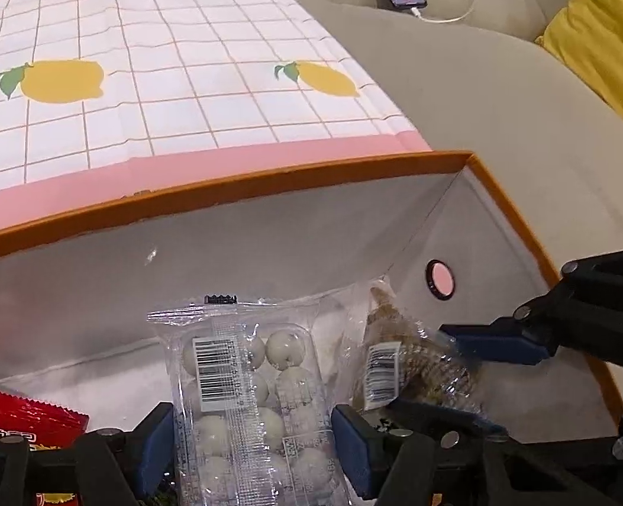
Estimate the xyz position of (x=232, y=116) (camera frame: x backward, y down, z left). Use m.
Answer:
(-0.348, -0.113, 0.062)

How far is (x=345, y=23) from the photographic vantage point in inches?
21.13

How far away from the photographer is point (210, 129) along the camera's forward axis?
0.333m

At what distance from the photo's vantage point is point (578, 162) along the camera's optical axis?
479 mm

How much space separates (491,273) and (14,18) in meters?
0.559

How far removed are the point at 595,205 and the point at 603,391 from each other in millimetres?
370

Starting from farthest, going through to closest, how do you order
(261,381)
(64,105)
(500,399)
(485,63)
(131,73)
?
(485,63) > (131,73) > (64,105) > (500,399) > (261,381)

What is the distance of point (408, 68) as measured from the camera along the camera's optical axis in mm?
492

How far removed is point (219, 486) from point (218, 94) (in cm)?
32.4

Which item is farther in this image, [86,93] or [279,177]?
[86,93]

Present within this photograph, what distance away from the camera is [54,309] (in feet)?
0.516

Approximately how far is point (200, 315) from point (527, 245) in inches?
5.64

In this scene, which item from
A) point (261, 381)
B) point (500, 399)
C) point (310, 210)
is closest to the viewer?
point (261, 381)

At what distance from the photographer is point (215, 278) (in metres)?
0.197

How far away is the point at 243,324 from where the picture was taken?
158mm

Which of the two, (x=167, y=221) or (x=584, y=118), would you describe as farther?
(x=584, y=118)

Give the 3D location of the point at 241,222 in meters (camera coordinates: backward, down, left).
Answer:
(-0.170, -0.012, 0.027)

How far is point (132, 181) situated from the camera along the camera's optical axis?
284 millimetres

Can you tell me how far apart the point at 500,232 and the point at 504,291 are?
0.095ft

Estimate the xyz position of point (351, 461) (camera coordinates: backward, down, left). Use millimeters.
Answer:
(-112, 57, -12)

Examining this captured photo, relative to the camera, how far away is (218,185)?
147mm

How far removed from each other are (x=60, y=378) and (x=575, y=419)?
255mm

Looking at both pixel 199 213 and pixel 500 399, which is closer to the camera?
pixel 199 213
